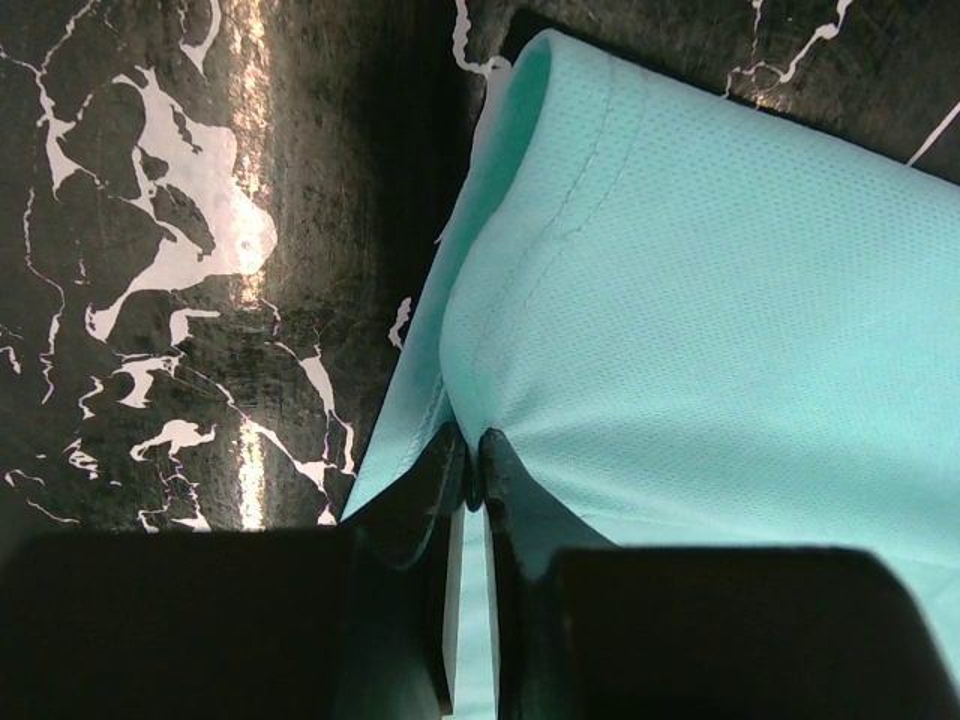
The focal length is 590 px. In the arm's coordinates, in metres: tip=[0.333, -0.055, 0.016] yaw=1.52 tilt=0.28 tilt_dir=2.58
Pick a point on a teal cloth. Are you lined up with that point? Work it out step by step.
Teal cloth: pixel (695, 296)
Spot straight below the gripper: (474, 441)
Error right in the picture: about 0.050 m
Error up in the picture: about 0.039 m
Picture right, in the arm's axes = (cos(yaw), sin(yaw)) = (cos(1.52), sin(1.52)) = (0.051, 0.999)
Picture up, in the arm's axes = (-sin(yaw), cos(yaw)) = (-0.999, 0.051)
Move = error right * picture right + error up * picture up = 0.050 * (0.051, 0.999) + 0.039 * (-0.999, 0.051) = (-0.036, 0.052) m
Goal = tip + move = (0.333, -0.055) + (-0.036, 0.052) = (0.297, -0.003) m
Length of the move = sqrt((-0.036)^2 + 0.052^2) = 0.063 m
Lined up (within 0.02 m)? 0.063 >= 0.02, so no
